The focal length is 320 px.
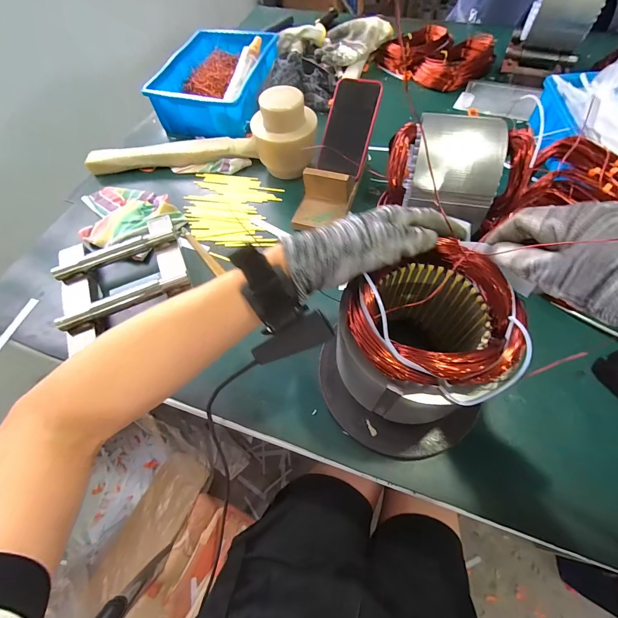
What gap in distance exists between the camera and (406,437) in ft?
1.190

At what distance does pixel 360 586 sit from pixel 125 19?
179.0cm

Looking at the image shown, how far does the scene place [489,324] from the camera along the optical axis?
281mm

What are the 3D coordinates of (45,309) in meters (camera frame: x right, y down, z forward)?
(-0.407, 0.001, 0.491)

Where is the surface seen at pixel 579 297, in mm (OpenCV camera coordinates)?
(182, -8, 214)

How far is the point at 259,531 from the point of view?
47.4 cm

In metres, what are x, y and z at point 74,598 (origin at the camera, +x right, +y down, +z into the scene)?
(-0.459, 0.566, 0.624)

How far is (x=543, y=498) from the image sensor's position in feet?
1.120

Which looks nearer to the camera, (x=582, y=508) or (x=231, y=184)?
(x=582, y=508)

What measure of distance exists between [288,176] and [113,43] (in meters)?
1.171

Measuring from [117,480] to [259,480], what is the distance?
39.1 cm

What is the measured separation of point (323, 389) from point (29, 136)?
1316 mm

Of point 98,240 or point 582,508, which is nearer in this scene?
point 582,508

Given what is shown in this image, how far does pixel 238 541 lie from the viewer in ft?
1.585

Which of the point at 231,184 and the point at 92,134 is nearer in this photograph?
the point at 231,184

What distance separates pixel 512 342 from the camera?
0.805 feet

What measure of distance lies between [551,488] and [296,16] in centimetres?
121.3

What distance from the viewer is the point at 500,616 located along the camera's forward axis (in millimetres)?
842

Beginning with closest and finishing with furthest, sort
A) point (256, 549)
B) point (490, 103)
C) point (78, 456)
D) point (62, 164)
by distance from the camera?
point (78, 456), point (256, 549), point (490, 103), point (62, 164)

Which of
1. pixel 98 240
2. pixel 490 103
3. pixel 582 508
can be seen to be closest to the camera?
pixel 582 508

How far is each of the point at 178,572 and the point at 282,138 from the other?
2.353ft

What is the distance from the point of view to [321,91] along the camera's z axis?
690mm

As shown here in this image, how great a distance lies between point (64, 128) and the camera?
44.78 inches
